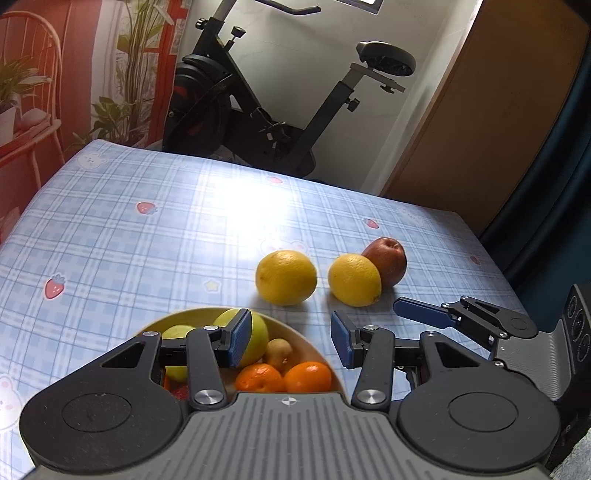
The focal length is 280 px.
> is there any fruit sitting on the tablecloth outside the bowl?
yes, there is
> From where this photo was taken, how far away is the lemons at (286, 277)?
The lemons at (286, 277) sits about 23.0 centimetres away.
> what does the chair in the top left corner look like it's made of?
it looks like it's made of wood, with a spindle back.
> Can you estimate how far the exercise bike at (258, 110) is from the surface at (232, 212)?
That's roughly 51.1 centimetres.
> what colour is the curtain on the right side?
dark teal blue
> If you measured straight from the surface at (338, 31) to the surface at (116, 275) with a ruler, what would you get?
Best guess: 114.6 centimetres.
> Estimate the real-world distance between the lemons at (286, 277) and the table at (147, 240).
About 15.0 centimetres apart.
